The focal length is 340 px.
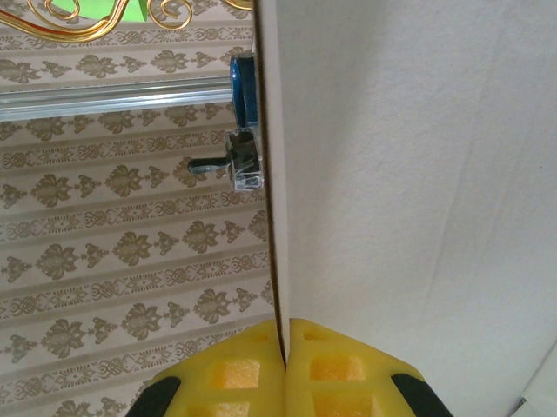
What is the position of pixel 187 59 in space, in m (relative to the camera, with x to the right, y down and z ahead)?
(-0.186, -0.297, 0.673)

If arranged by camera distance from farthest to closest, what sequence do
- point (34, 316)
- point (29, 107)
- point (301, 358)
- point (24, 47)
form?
1. point (29, 107)
2. point (34, 316)
3. point (24, 47)
4. point (301, 358)

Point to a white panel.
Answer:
(400, 174)

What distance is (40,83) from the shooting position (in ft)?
2.122

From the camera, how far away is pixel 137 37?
591mm

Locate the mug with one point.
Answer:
(244, 87)

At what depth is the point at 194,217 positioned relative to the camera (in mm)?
706

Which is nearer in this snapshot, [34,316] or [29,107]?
[34,316]

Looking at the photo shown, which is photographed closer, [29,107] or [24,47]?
[24,47]

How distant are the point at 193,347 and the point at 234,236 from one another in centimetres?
22.8

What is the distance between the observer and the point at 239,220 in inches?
28.45

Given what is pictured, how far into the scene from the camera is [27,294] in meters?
0.615

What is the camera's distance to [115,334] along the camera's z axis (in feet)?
2.061

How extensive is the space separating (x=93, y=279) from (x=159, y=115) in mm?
365

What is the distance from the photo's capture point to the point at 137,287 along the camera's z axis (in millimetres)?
654

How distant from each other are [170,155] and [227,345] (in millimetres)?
701

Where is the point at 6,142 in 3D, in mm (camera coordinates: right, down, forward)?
(-544, -130, 665)

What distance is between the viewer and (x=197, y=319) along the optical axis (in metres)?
0.662

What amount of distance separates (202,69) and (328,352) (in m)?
0.738
